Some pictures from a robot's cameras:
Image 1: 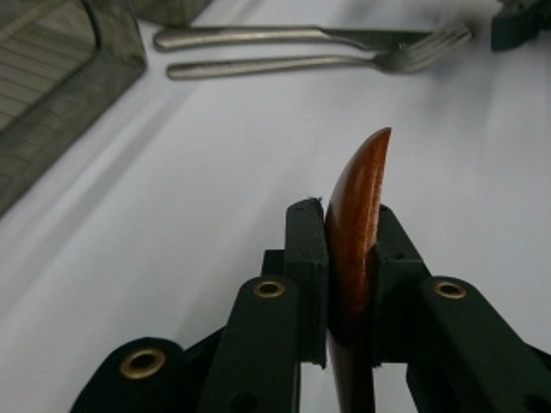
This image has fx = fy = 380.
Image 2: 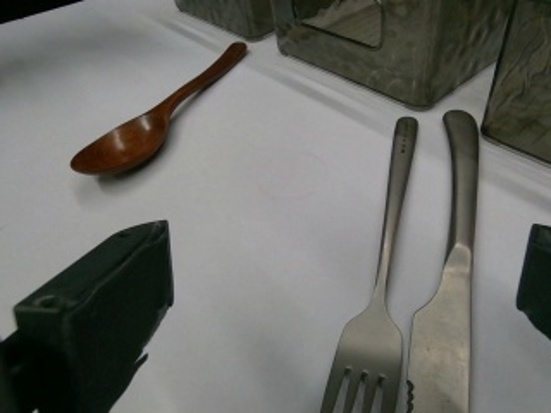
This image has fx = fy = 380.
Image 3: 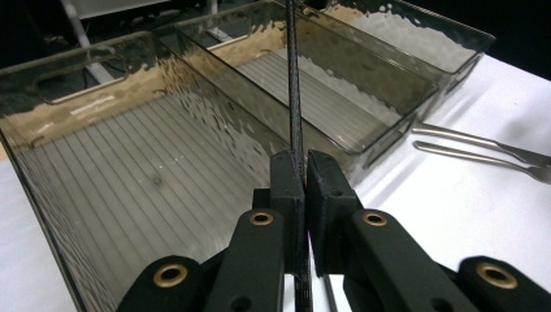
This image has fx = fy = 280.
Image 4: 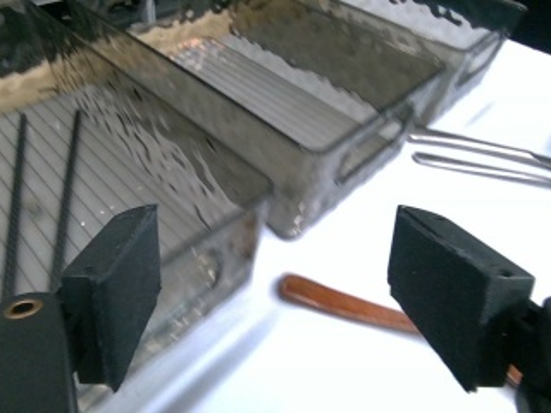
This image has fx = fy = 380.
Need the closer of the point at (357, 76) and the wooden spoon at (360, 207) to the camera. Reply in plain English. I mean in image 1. The wooden spoon at (360, 207) is nearer.
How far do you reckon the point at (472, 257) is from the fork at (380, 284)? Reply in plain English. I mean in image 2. Straight line: 1.6 inches.
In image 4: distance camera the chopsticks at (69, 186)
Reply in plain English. I'd estimate 9.7 inches.
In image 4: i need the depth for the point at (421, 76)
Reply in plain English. It's 11.2 inches away.
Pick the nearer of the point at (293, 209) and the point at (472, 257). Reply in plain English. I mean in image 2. Going with the point at (472, 257).
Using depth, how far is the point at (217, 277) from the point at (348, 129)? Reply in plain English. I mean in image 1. Close to 4.4 inches.
